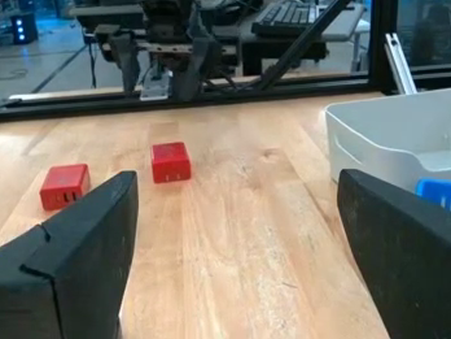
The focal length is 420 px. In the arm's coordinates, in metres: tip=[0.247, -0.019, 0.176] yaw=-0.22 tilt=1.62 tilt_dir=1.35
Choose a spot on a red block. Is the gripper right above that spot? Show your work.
Red block: pixel (170, 156)
Going straight down, the gripper lands: below the image
Error right in the image ≈ -0.057 m
Error up in the image ≈ 0.381 m
Image right, in the arm's axes = (cos(yaw), sin(yaw)) = (cos(-0.22), sin(-0.22)) = (0.976, -0.218)
Image up, in the arm's axes = (-sin(yaw), cos(yaw)) = (0.218, 0.976)
Move = error right · image right + error up · image up = -0.057 · (0.976, -0.218) + 0.381 · (0.218, 0.976) = (0.027, 0.384) m
Goal = tip + move = (0.247, -0.019) + (0.027, 0.384) = (0.274, 0.365) m
Distance to move = √(0.027² + 0.384²) = 0.385 m
Lined up (within 0.02 m)? 0.385 ≥ 0.02, so no
